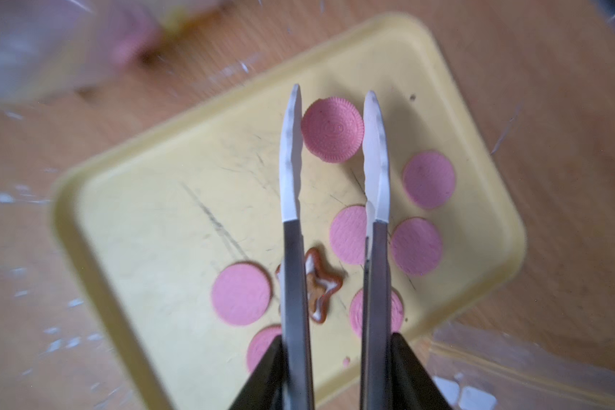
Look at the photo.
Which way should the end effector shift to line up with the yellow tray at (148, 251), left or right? left
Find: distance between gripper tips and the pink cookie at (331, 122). 10.4 cm
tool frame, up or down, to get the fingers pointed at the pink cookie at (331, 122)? up
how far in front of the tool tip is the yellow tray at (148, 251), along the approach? 8.3 cm
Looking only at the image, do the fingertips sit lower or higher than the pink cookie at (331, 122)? lower
